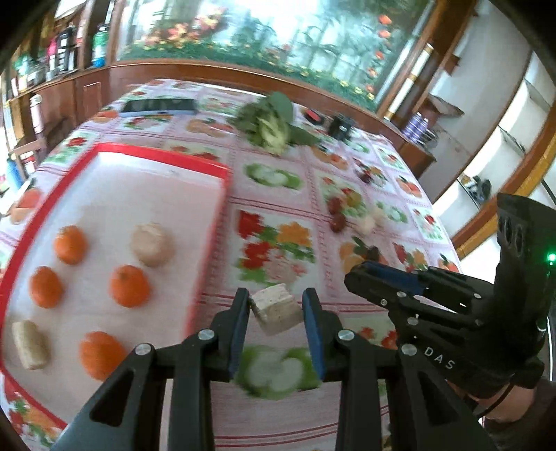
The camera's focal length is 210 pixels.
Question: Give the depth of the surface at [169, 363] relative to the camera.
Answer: 6.4 centimeters.

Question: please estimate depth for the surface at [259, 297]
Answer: 10.8 centimeters.

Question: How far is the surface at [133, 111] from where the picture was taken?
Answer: 28.4 centimeters.

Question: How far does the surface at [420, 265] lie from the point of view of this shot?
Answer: 29.9 centimeters.

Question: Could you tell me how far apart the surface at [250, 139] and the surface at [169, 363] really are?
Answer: 35.6 centimeters.

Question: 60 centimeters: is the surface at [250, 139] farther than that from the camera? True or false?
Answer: False.

